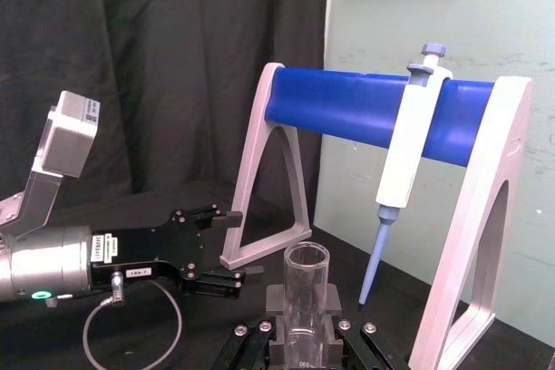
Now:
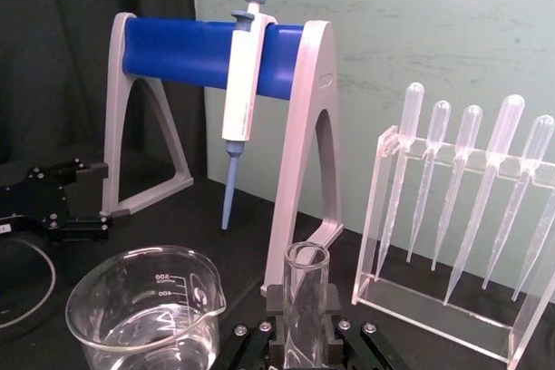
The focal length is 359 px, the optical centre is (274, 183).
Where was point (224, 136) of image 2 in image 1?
[379, 200]
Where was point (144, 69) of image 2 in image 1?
[289, 119]
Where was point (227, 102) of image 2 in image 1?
[387, 163]
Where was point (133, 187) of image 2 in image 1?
[251, 232]
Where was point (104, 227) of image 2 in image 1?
[238, 284]
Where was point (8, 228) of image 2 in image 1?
[149, 272]
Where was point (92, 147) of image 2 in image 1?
[213, 185]
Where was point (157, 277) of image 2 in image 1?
hidden
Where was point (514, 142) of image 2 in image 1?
out of view
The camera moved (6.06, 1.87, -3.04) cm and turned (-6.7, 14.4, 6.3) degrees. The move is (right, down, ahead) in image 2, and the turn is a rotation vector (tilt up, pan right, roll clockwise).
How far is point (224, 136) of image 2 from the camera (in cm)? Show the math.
In image 1: (379, 200)
Lens distortion: small
Without the rotation = (379, 200) rotated by (6.7, -14.4, -6.3) degrees = (285, 152)
Shift in x = 285 - 224 = 61 px
Pixels from centre = 285 - 274 = 11 px
Depth = (focal length * move right - pixels from centre * move ahead) / shift = (359 * 6.06 - 11 * (-3.04)) / 61 = (2175.54 - (-33.44)) / 61 = 2208.98 / 61 = 36.2 cm
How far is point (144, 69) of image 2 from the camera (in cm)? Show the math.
In image 1: (289, 119)
Lens distortion: small
Without the rotation = (289, 119) rotated by (6.7, -14.4, -6.3) degrees = (187, 76)
Shift in x = 187 - 144 = 43 px
Pixels from centre = 187 - 274 = -87 px
Depth = (focal length * move right - pixels from centre * move ahead) / shift = (359 * 6.06 - (-87) * (-3.04)) / 43 = (2175.54 - 264.48) / 43 = 1911.06 / 43 = 44.4 cm
